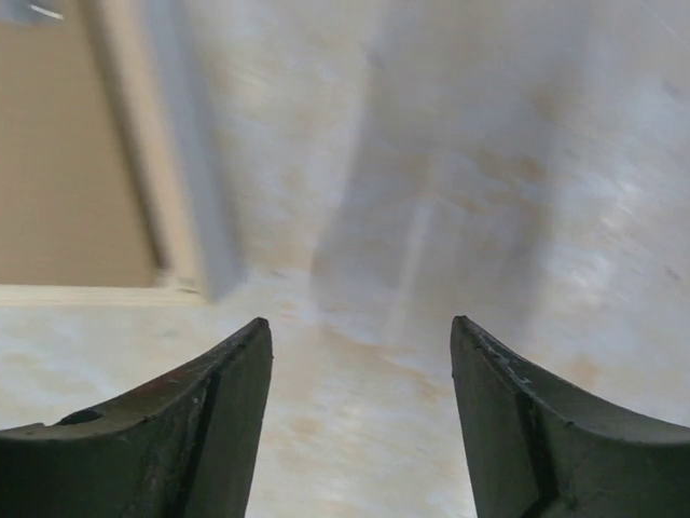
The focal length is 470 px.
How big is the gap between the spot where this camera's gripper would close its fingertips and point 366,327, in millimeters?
26

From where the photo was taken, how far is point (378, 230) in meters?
0.16

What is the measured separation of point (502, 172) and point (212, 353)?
0.317 ft

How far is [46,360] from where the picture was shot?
23.8cm

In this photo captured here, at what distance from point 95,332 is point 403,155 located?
16.6 centimetres

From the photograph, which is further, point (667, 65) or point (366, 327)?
point (366, 327)

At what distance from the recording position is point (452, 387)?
172 mm

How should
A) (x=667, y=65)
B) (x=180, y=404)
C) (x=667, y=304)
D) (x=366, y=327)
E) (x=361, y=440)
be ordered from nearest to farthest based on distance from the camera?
1. (x=180, y=404)
2. (x=667, y=65)
3. (x=667, y=304)
4. (x=366, y=327)
5. (x=361, y=440)

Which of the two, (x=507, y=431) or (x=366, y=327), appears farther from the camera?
(x=366, y=327)

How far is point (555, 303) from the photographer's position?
148 mm

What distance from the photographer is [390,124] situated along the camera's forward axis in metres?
0.14

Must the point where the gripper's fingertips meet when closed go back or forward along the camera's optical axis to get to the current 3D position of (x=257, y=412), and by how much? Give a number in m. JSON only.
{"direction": "back", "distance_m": 0.019}

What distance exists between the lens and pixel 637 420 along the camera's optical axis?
0.230ft

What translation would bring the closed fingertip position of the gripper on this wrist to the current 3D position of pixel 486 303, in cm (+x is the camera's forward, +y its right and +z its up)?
(0.7, 4.3, 0.6)

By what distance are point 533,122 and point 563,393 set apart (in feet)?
0.26

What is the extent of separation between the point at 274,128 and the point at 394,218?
0.05 m

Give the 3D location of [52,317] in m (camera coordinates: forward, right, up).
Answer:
(0.224, -0.136, -0.027)

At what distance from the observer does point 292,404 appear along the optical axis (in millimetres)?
199

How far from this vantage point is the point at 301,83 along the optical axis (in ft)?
0.49

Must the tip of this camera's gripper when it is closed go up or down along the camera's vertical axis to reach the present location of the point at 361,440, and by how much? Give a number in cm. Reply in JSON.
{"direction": "down", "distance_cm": 5.5}

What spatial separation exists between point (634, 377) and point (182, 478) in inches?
5.60

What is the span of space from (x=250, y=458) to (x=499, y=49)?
130mm

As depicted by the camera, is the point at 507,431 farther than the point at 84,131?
No

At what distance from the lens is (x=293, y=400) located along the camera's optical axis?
0.20 m

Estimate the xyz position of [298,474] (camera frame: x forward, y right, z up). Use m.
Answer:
(0.213, -0.021, -0.098)

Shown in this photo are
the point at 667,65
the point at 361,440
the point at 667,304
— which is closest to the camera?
the point at 667,65

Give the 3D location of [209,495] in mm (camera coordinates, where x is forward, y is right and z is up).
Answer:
(91, -26, -46)
